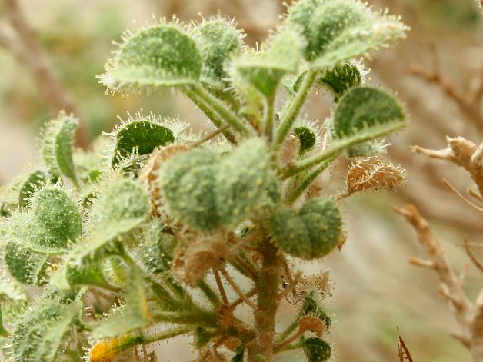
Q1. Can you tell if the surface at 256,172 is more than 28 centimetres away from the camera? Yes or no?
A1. No.

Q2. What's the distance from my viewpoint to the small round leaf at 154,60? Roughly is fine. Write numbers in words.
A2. Eighteen centimetres.

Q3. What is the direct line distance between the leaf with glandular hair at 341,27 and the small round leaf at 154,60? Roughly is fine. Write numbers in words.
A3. Two centimetres.

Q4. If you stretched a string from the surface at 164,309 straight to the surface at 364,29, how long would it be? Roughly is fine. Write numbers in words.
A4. Five centimetres.

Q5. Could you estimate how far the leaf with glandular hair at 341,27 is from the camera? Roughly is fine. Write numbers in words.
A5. Eighteen centimetres.

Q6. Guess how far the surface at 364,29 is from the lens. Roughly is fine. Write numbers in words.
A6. Eighteen centimetres.

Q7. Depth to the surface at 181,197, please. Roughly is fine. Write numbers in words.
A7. Seventeen centimetres.

